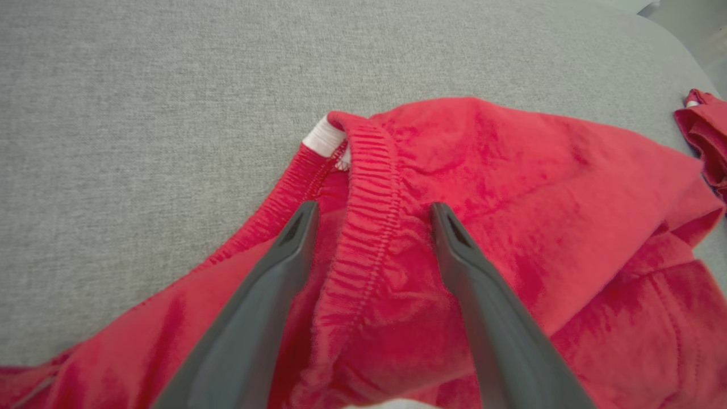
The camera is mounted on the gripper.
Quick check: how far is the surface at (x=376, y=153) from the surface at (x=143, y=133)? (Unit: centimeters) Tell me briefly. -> From the surface at (x=376, y=153) to the surface at (x=143, y=133) it is 10.8 cm.
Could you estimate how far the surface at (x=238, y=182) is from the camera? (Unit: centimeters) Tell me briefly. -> The z-distance from the camera to the surface at (x=238, y=182) is 12.6 cm.
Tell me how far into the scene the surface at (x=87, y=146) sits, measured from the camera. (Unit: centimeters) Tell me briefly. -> The depth of the surface at (x=87, y=146) is 11.5 cm.
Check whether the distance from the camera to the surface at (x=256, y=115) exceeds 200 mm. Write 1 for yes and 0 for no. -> 0
